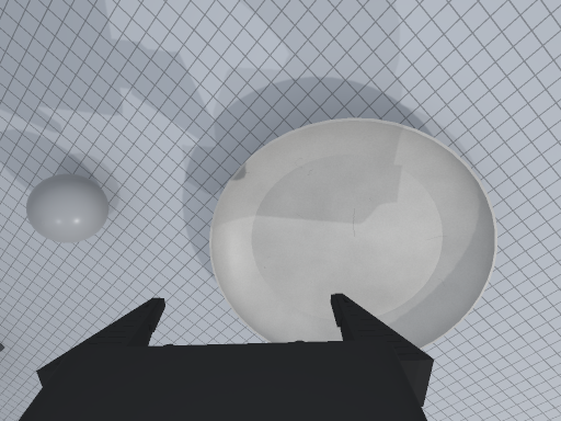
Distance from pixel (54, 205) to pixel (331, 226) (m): 0.149 meters
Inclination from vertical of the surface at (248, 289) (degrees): 58°
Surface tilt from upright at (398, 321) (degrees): 62°
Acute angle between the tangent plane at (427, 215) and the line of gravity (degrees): 90°
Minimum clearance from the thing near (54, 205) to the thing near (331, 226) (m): 0.063 meters
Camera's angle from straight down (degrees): 24°
